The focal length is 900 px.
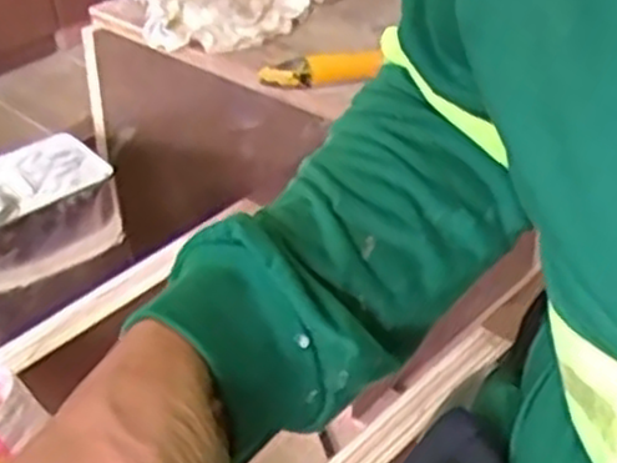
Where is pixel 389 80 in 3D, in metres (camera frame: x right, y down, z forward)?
(0.039, -0.072, 0.429)

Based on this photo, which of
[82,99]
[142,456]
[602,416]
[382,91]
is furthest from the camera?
[82,99]

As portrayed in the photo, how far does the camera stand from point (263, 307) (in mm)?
341

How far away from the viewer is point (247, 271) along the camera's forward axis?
1.120 feet

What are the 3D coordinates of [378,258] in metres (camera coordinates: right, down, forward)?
(0.030, 0.012, 0.381)

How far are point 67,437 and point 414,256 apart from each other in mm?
178

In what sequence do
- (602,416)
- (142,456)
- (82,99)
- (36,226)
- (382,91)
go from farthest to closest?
(82,99), (36,226), (382,91), (602,416), (142,456)

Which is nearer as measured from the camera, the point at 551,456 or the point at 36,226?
the point at 551,456

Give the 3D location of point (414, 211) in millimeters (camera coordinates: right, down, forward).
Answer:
(47, -9, 395)

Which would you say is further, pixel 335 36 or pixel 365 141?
pixel 335 36

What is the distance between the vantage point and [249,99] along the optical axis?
1.06 metres

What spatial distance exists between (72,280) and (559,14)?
66.5 centimetres

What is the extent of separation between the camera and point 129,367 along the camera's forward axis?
0.965ft

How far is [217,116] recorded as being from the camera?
1.03m

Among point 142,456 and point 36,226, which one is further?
point 36,226

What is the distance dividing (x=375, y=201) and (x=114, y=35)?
0.59m

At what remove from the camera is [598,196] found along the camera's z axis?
24.9cm

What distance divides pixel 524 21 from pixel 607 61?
0.04m

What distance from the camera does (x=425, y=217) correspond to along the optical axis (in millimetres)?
397

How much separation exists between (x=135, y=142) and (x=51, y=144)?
0.394 ft

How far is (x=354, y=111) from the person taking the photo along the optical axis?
1.394 feet

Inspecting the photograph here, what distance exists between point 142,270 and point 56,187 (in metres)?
0.11

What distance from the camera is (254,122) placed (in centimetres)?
106.9
